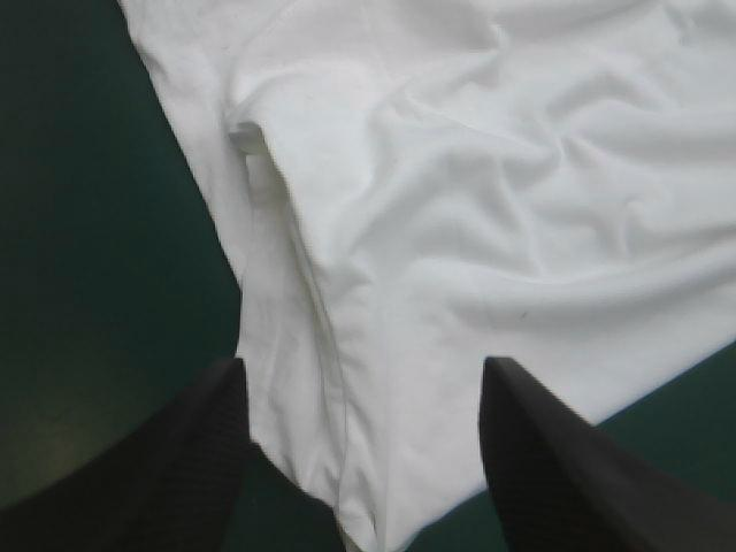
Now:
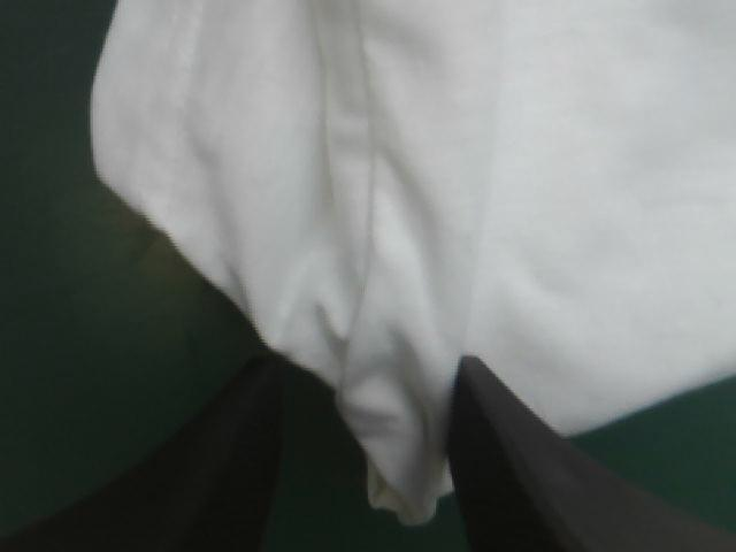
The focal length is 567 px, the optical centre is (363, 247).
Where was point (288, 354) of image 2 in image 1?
[312, 493]
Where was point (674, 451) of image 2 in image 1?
[493, 535]
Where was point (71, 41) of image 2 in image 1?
[209, 363]
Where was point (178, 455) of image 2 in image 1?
on the gripper
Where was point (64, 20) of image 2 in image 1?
[207, 354]
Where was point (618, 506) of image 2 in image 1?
on the gripper
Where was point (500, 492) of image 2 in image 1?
on the gripper
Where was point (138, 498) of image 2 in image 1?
on the gripper
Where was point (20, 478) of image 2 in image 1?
out of view
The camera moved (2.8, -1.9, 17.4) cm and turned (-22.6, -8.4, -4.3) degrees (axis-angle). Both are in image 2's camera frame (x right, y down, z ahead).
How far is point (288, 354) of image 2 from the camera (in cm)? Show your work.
In image 1: (312, 493)
Lens distortion: small
Without the rotation = (312, 493) rotated by (22.6, 8.4, 4.3) degrees = (388, 254)
Disparity in x = 388 - 288 = 100 px
Pixels from centre = 388 - 363 = 25 px
Depth = (focal length * move right - pixels from centre * move ahead) / disparity = (567 * 2.8 - 25 * 17.4) / 100 = (1587.6 - 435) / 100 = 1152.6 / 100 = 11.5 cm
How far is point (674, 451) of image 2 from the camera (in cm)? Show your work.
In image 1: (493, 535)
Lens distortion: small
Without the rotation = (493, 535) rotated by (22.6, 8.4, 4.3) degrees = (552, 307)
Disparity in y = 307 - 451 = -144 px
Pixels from centre = 307 - 247 = 60 px
Depth = (focal length * move down - pixels from centre * move ahead) / disparity = (567 * (-1.9) - 60 * 17.4) / (-144) = (-1077.3 - 1044) / (-144) = -2121.3 / (-144) = 14.7 cm
